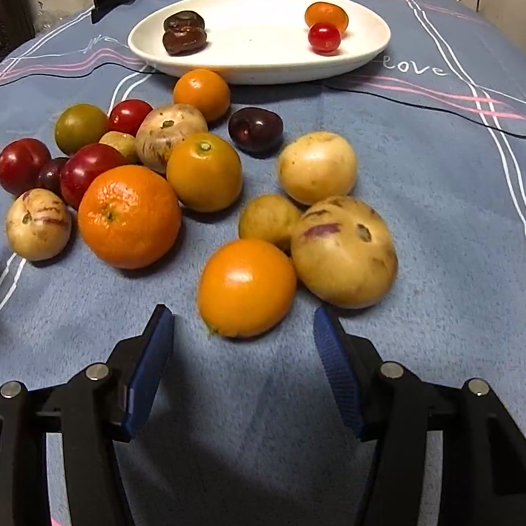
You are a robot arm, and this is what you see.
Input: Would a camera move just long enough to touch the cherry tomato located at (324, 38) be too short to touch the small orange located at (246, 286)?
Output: no
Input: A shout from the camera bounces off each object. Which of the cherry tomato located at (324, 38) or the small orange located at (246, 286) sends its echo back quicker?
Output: the small orange
